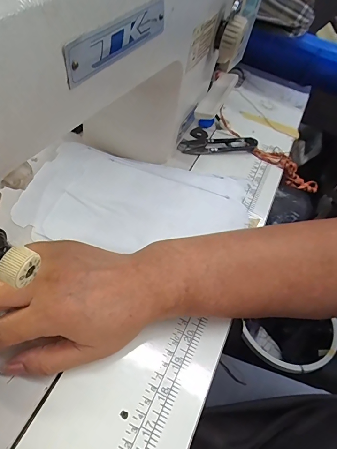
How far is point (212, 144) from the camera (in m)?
0.44
